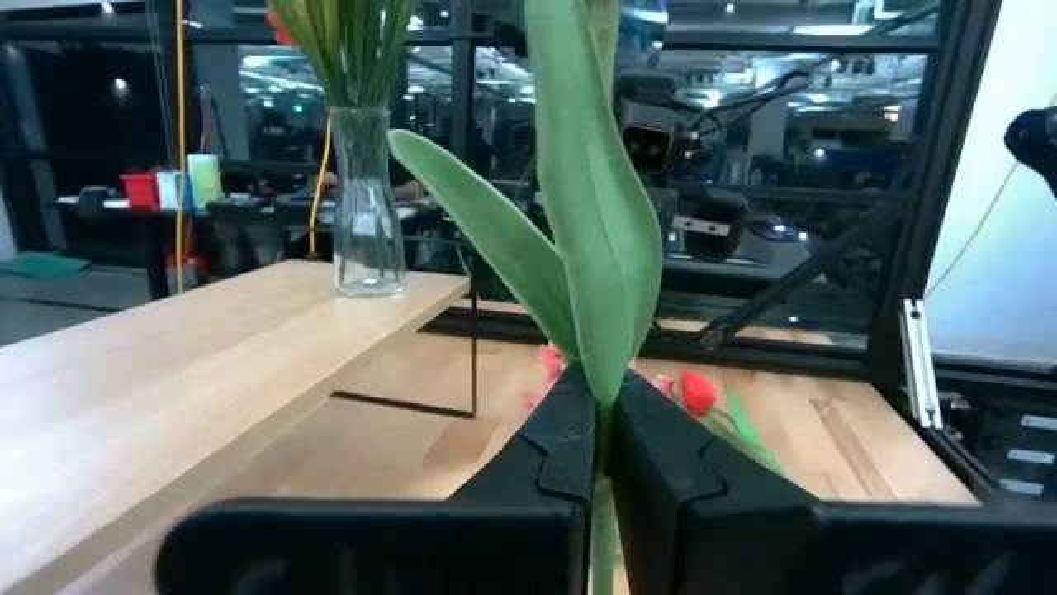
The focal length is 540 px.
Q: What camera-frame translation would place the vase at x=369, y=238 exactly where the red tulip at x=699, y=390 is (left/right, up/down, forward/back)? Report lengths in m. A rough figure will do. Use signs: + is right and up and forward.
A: (+0.31, -0.14, +0.14)
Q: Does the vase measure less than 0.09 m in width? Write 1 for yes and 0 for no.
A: 1
